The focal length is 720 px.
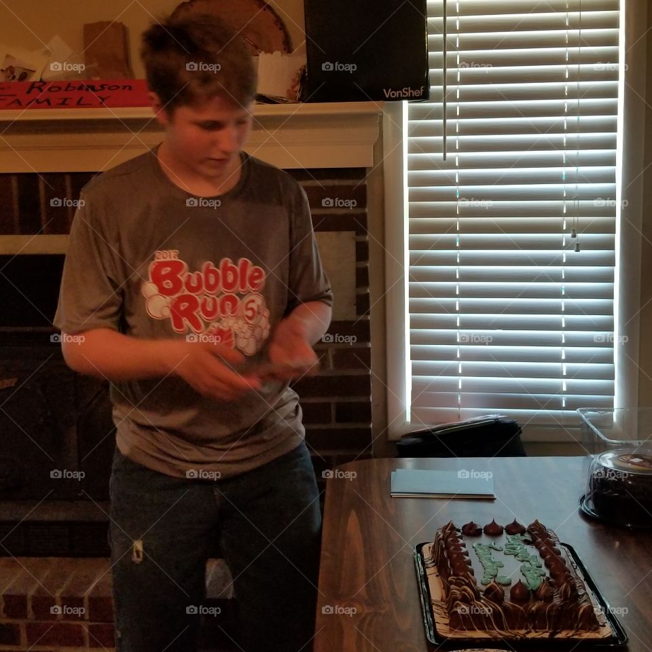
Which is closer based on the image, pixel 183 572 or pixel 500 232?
pixel 183 572

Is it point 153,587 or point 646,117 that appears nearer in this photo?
point 153,587

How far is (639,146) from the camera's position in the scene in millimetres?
2074

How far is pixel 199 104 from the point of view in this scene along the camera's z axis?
131 centimetres

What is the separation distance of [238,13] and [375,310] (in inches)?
37.3

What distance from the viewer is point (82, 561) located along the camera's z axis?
213 centimetres

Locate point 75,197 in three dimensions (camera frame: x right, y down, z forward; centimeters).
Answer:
(-72, -37, 206)

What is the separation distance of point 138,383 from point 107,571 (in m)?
0.99

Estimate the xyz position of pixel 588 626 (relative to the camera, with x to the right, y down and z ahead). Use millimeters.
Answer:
(331, 379, 909)

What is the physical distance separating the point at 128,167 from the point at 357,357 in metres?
0.98

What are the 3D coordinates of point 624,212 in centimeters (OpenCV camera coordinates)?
(87, -33, 210)

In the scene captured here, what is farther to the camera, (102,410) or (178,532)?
(102,410)

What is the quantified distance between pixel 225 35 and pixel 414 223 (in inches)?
38.4

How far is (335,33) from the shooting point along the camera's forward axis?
1.97 metres

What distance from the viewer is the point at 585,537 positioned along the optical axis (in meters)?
1.21

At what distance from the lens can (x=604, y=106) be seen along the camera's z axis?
6.79ft

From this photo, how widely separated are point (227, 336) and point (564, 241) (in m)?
1.20

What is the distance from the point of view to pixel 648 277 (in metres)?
2.12

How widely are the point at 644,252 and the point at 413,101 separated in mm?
808

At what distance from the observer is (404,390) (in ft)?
7.36

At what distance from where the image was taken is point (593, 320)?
84.4 inches
